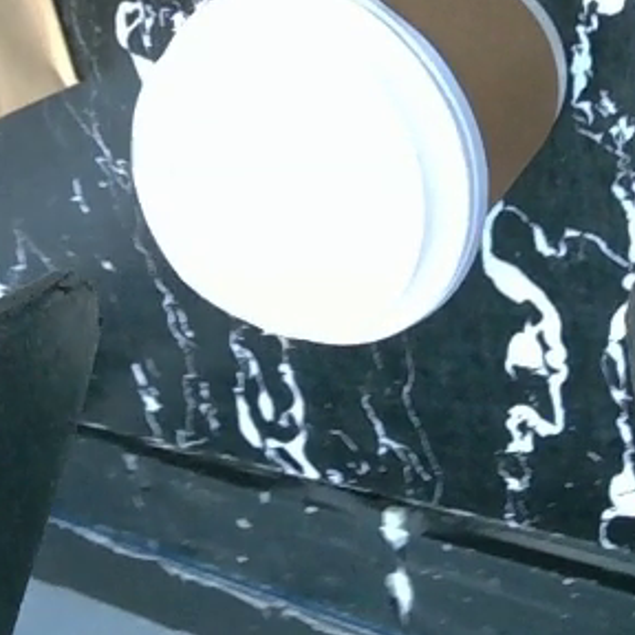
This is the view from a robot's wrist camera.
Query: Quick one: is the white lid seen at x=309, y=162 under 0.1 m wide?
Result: Yes.
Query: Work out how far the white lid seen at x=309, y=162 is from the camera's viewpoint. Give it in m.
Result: 0.212 m.
